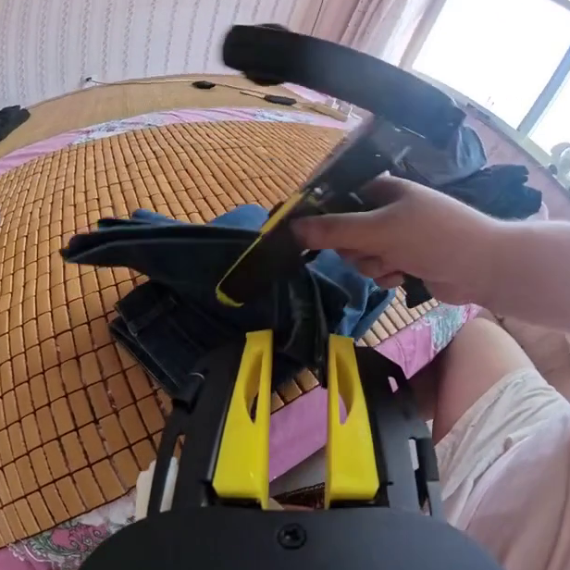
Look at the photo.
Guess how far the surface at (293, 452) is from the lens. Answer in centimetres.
26.5 centimetres
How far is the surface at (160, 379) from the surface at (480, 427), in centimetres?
41.1 centimetres
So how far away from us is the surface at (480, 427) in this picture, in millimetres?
253 millimetres
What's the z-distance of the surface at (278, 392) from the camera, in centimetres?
28.3 centimetres
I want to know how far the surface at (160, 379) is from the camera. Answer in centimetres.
25.2 centimetres
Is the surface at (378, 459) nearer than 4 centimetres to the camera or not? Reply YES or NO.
NO
